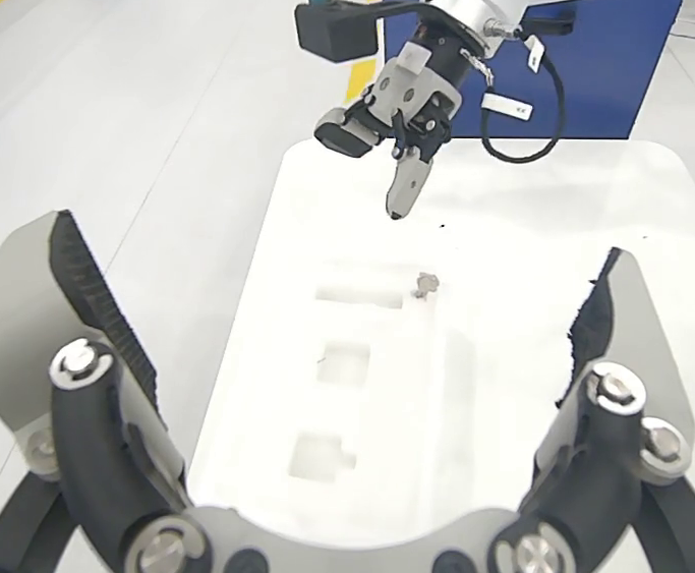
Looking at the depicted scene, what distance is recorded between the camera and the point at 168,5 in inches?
100.98

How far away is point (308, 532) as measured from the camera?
40.0cm

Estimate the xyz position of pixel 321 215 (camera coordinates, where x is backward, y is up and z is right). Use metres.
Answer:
(-0.669, 0.098, -0.036)

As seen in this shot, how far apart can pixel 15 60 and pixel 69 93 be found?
1.902 ft

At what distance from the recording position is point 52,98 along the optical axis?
2.060 meters

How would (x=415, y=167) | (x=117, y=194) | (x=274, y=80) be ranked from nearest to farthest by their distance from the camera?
(x=415, y=167), (x=117, y=194), (x=274, y=80)

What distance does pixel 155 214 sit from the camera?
1572 millimetres

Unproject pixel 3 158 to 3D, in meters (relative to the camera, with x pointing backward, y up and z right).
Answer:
(-1.817, 0.488, -1.327)

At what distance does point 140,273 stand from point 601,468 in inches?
59.10

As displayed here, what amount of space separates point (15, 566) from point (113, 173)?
73.69 inches

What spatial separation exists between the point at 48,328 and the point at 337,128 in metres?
0.360

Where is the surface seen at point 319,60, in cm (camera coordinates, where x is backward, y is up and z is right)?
(-208.6, 100.7, -12.9)

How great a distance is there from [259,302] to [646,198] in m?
0.535

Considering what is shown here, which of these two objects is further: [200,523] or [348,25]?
[348,25]

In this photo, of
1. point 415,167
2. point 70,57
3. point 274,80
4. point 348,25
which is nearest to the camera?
point 348,25

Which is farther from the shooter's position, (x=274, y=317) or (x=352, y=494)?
(x=274, y=317)

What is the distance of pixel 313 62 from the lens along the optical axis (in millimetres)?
2078

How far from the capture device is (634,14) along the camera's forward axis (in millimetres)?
613

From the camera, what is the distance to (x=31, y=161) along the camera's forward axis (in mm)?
1790

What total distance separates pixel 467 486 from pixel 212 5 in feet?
9.315

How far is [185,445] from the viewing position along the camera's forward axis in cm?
112.1

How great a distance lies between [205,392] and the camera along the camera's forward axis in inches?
47.07

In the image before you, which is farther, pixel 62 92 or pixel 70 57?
pixel 70 57
